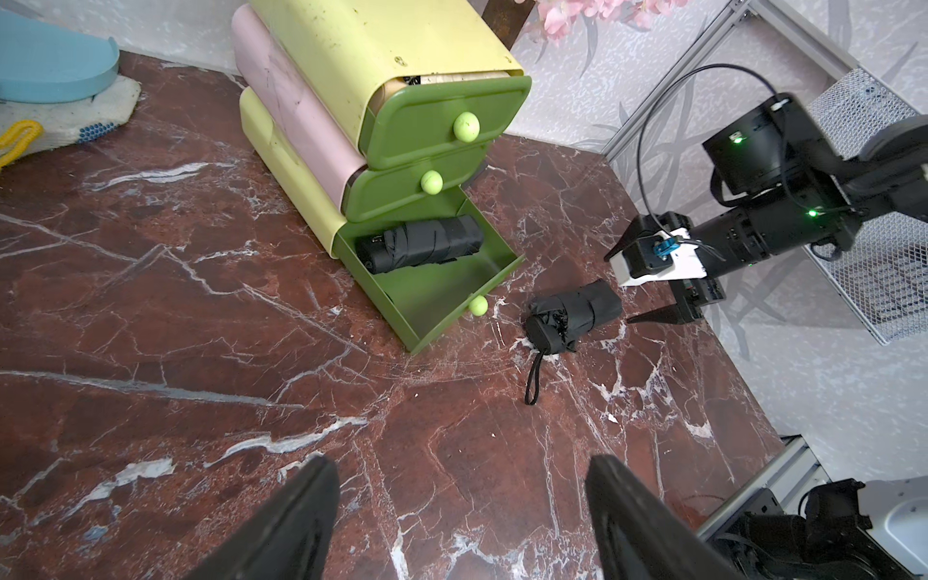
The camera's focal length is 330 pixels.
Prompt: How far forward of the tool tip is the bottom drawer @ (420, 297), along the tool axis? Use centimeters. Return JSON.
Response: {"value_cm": 30.1}

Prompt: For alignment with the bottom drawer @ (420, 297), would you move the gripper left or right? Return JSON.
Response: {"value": "left"}

